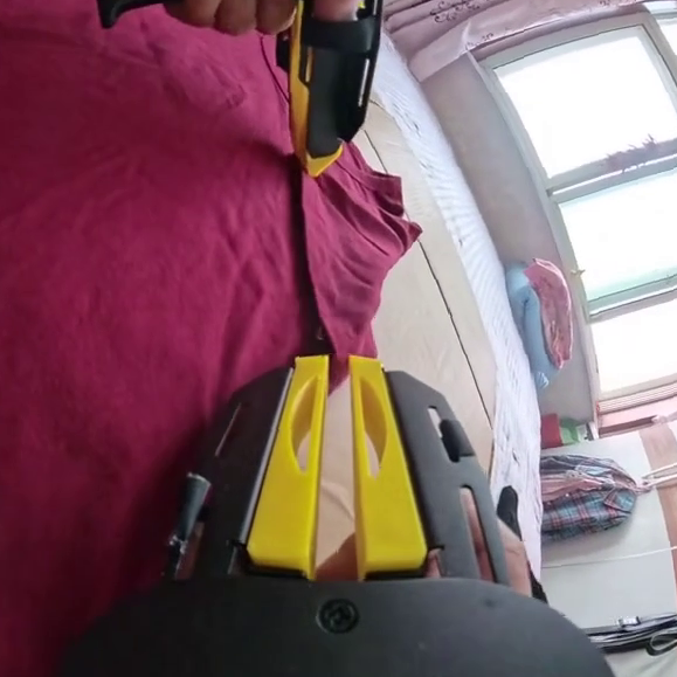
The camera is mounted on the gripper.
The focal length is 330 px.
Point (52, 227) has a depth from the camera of 5.4 inches.
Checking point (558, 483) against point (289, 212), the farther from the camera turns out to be point (558, 483).
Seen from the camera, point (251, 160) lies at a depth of 11.5 inches.
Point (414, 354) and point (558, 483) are 98.8 inches apart.
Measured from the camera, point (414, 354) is 19.9 inches away.
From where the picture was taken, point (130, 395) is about 6.3 inches away.
